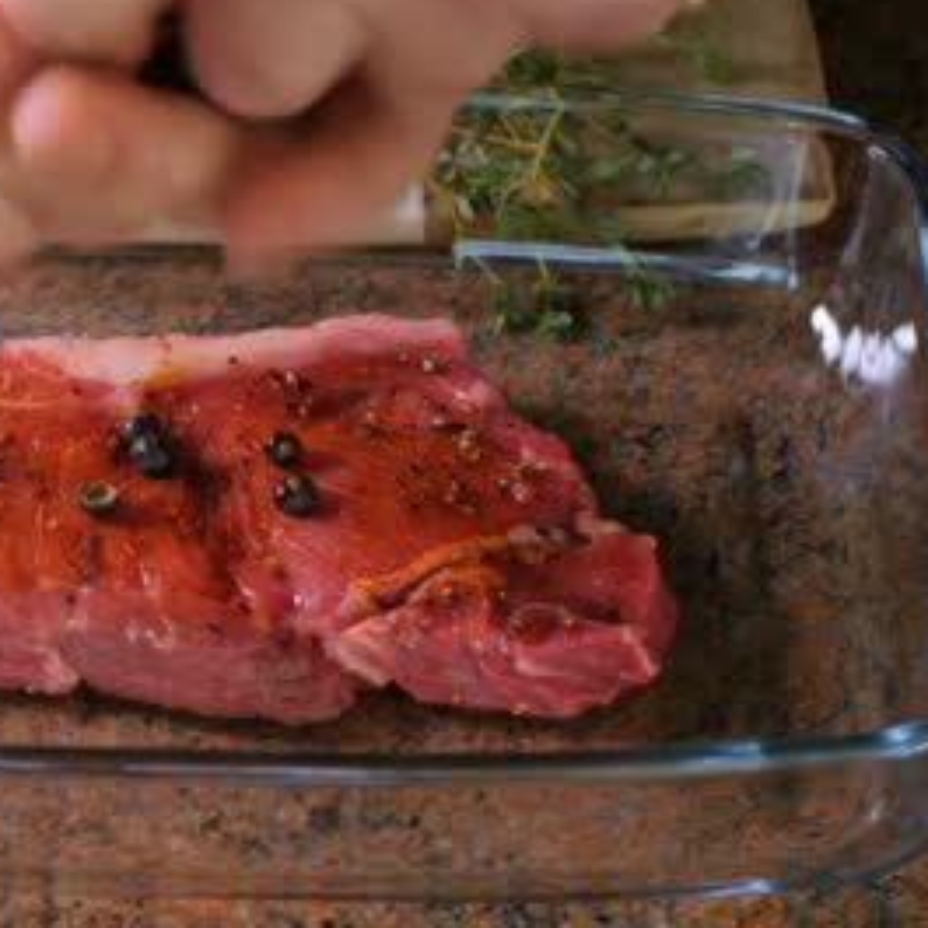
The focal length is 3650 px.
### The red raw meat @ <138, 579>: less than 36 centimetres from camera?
no

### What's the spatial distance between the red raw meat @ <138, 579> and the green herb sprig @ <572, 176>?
12.6 centimetres

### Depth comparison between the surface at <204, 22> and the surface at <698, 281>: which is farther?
the surface at <698, 281>

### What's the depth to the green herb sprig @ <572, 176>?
70.3 centimetres

